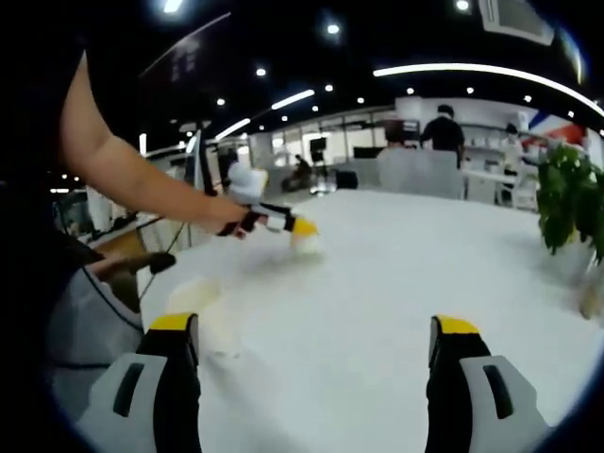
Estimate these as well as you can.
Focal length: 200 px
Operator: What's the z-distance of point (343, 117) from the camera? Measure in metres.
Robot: approximately 5.294m
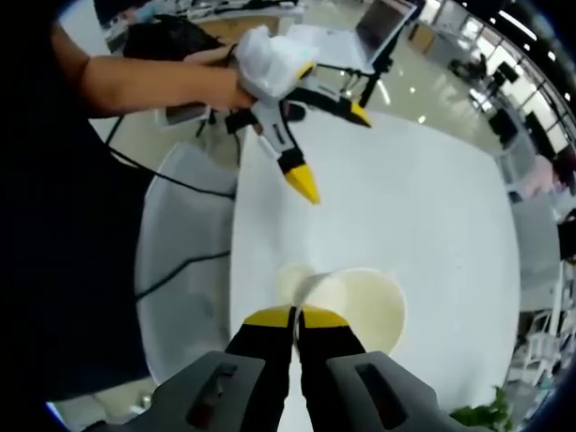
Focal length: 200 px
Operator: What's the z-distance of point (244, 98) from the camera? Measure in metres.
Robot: approximately 0.196m
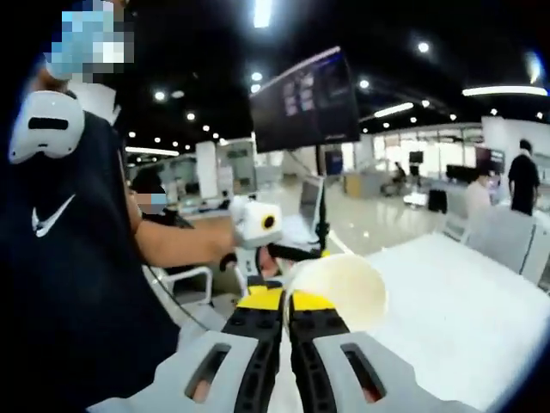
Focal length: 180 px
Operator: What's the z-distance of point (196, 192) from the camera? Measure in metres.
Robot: approximately 5.938m
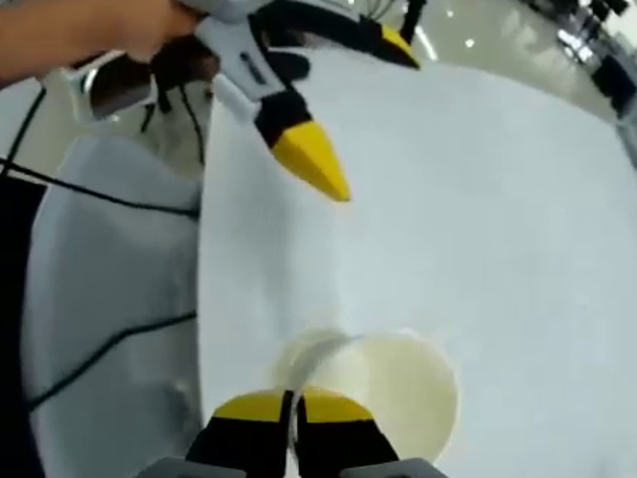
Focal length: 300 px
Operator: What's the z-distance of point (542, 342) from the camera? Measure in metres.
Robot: approximately 0.326m
